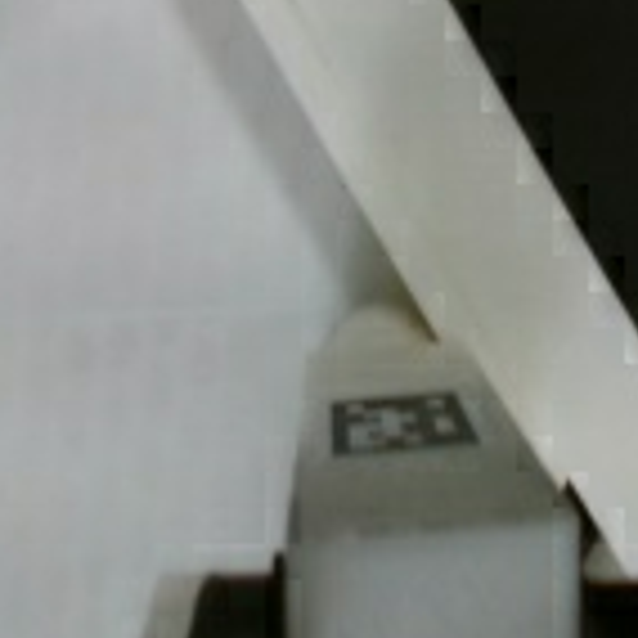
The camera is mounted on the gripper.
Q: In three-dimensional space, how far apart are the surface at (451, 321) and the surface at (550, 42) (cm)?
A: About 4.6cm
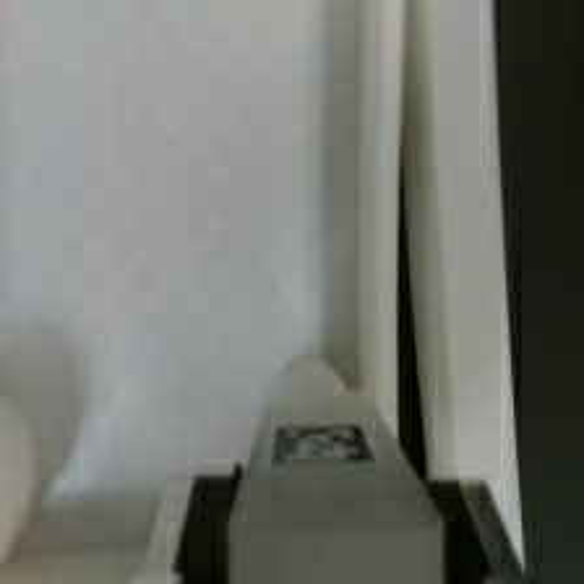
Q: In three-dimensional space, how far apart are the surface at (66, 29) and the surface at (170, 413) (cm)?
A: About 8.2cm
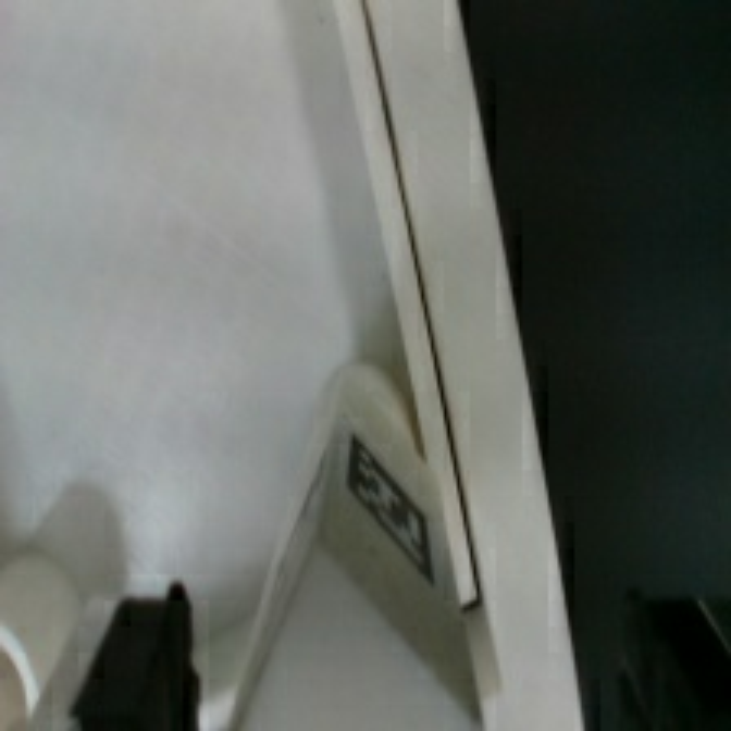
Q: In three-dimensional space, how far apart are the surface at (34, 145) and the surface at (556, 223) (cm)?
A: About 15.7cm
